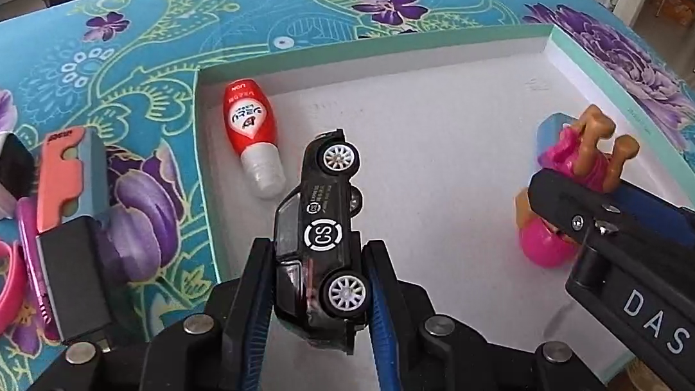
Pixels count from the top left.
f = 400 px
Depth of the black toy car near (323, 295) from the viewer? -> 9.9 cm.
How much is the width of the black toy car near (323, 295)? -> 2.5 cm.
